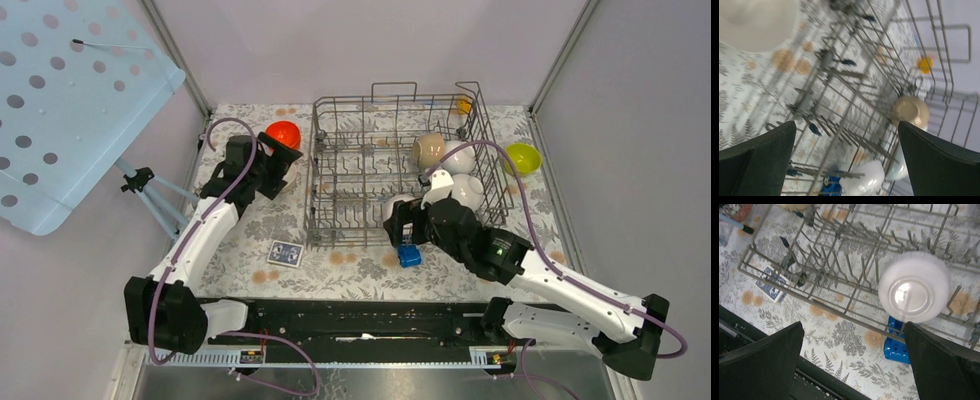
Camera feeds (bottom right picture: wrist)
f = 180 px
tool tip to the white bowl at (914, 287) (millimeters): 124
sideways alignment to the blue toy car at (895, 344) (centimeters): 7.4 to the right
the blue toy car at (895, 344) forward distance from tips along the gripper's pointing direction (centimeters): 6.1
